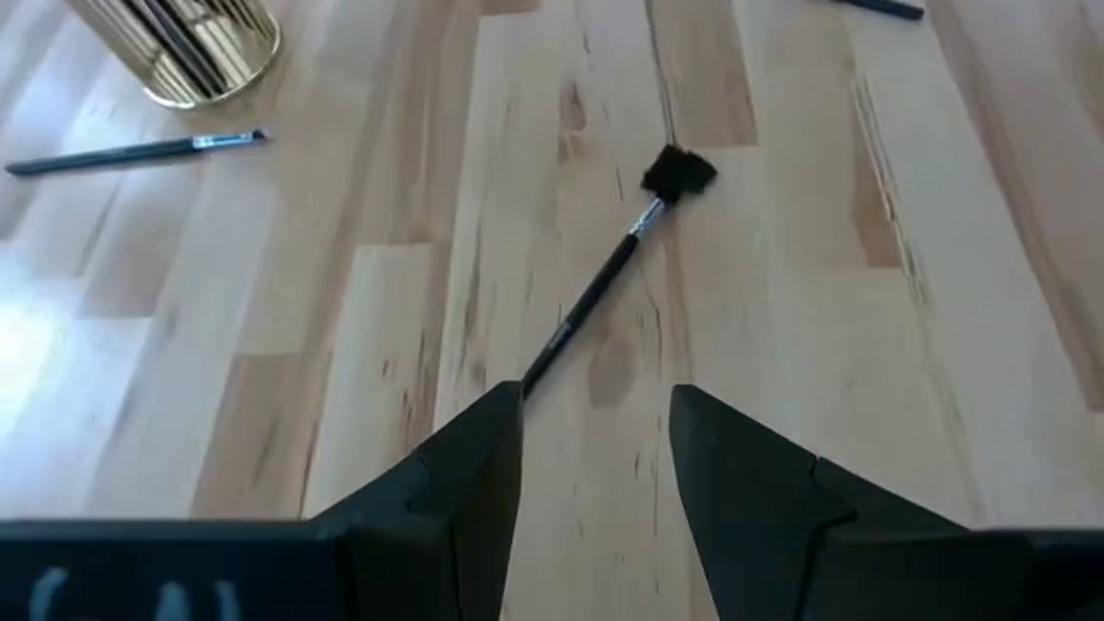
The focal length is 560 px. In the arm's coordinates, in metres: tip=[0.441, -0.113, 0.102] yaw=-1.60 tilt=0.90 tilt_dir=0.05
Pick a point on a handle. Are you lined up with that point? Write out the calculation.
Handle: at (580, 311)
Where the gripper would land if it went straight down: (613, 511)
Offset right in the picture ≈ -0.009 m
Offset up in the picture ≈ 0.073 m
Picture right, in the arm's axes = (cos(yaw), sin(yaw)) = (cos(-1.60), sin(-1.60)) = (-0.029, -1.000)
Picture up, in the arm's axes = (-sin(yaw), cos(yaw)) = (1.000, -0.029)
Move = offset right * picture right + offset up * picture up = -0.009 * (-0.029, -1.000) + 0.073 * (1.000, -0.029) = (0.073, 0.007) m
New position = tip + move = (0.441, -0.113) + (0.073, 0.007) = (0.514, -0.106) m
Distance to move = sqrt(0.073^2 + 0.007^2) = 0.073 m
Lined up (within 0.02 m)? 0.073 >= 0.02, so no
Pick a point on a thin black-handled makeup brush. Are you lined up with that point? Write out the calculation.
Thin black-handled makeup brush: at (680, 175)
Where the gripper would land if it went straight down: (613, 511)
Offset right in the picture ≈ 0.036 m
Offset up in the picture ≈ 0.133 m
Picture right, in the arm's axes = (cos(yaw), sin(yaw)) = (cos(-1.60), sin(-1.60)) = (-0.029, -1.000)
Picture up, in the arm's axes = (-sin(yaw), cos(yaw)) = (1.000, -0.029)
Move = offset right * picture right + offset up * picture up = 0.036 * (-0.029, -1.000) + 0.133 * (1.000, -0.029) = (0.132, -0.040) m
New position = tip + move = (0.441, -0.113) + (0.132, -0.040) = (0.573, -0.153) m
Distance to move = sqrt(0.132^2 + (-0.040)^2) = 0.138 m
Lined up (within 0.02 m)? 0.138 >= 0.02, so no
